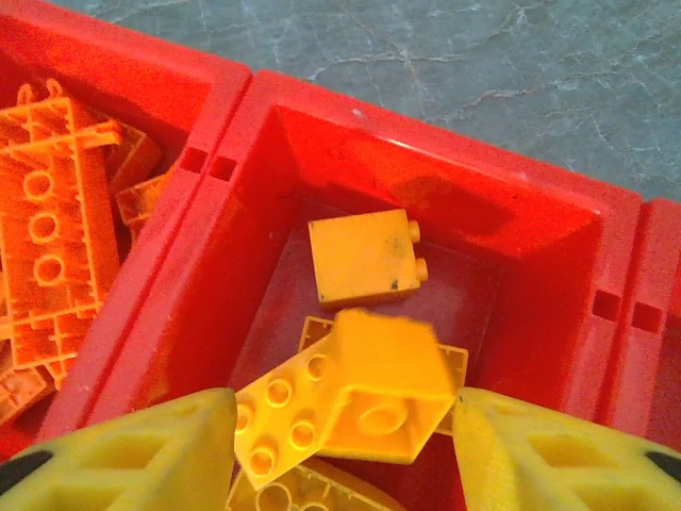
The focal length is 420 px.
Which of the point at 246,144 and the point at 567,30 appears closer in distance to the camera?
the point at 246,144

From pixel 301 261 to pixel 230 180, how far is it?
77 mm

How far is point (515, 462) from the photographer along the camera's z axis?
6.3cm

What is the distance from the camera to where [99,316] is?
11.2 cm

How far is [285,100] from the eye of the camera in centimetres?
12.4

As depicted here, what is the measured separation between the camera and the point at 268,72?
12.7cm

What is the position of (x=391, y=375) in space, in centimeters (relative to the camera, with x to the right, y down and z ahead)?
(1.2, 3.3, 11.1)

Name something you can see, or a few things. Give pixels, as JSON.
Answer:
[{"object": "yellow brick", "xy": [367, 389]}]

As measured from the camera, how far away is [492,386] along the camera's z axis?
153 millimetres

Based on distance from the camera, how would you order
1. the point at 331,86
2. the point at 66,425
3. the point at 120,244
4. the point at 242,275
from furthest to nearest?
the point at 331,86, the point at 120,244, the point at 242,275, the point at 66,425

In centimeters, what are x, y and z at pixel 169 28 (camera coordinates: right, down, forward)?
(-9.6, -12.2, 22.5)

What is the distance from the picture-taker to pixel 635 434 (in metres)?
0.10

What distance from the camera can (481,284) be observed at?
0.19m

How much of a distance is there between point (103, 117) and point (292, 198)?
92mm

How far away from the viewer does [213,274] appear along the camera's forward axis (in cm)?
12.4

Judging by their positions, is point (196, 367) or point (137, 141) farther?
point (137, 141)

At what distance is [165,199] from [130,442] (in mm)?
69

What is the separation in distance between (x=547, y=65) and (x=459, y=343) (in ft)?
0.50
